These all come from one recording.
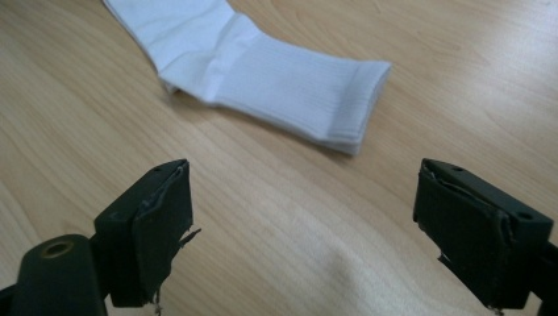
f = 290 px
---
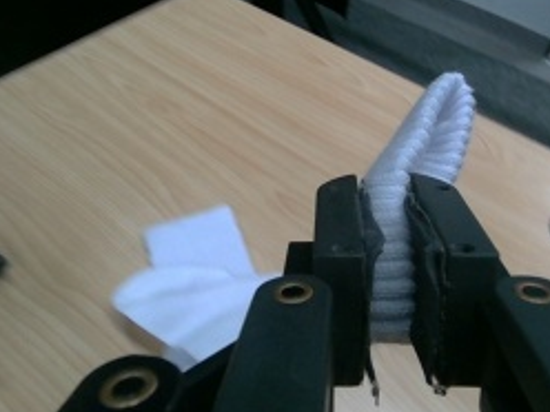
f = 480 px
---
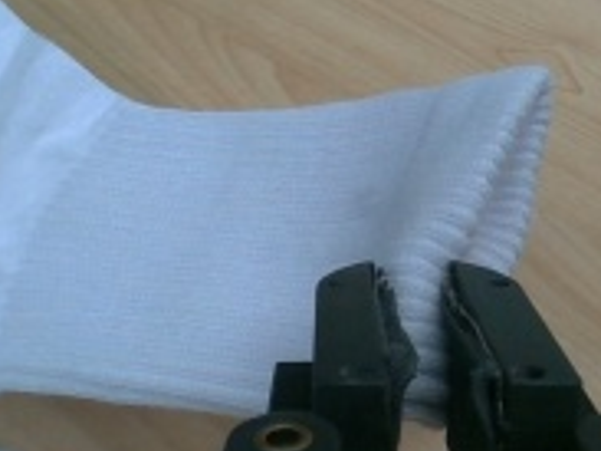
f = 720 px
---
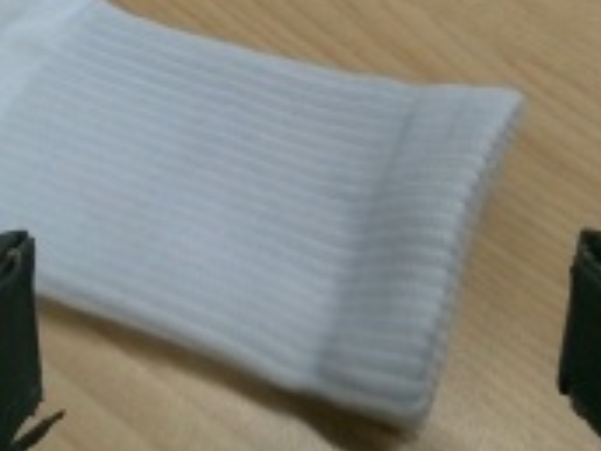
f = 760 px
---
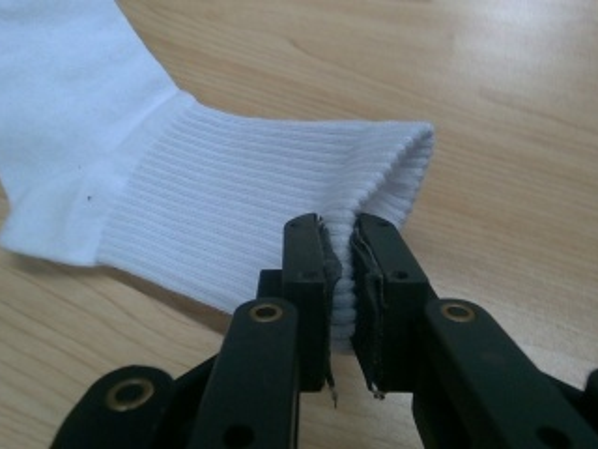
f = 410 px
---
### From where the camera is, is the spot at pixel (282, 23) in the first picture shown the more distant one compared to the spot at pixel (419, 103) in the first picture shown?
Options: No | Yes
Yes

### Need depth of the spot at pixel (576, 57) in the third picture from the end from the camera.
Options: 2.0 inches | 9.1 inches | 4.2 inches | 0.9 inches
9.1 inches

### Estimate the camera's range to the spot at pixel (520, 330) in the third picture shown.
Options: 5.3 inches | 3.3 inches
3.3 inches

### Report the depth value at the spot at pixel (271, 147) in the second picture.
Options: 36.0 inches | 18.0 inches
18.0 inches

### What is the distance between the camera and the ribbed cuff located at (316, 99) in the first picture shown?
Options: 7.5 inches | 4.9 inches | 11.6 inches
7.5 inches

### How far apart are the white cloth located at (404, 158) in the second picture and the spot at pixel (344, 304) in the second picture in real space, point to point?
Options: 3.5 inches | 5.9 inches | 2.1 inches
2.1 inches

